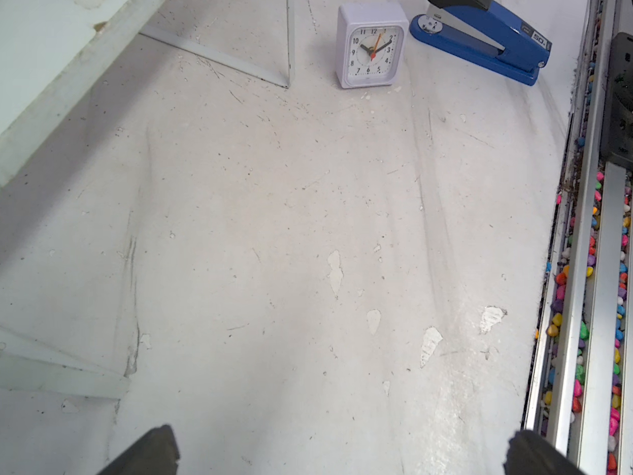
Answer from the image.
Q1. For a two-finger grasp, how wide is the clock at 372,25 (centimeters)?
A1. Just about 6.3 centimeters.

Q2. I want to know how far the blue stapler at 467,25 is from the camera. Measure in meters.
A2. Maybe 0.375 meters.

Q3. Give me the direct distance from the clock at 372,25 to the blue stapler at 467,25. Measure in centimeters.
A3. 14.0 centimeters or so.

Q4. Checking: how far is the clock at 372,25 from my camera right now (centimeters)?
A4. About 30.2 centimeters from the camera.

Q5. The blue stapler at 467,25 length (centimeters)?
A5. 13.7 centimeters.

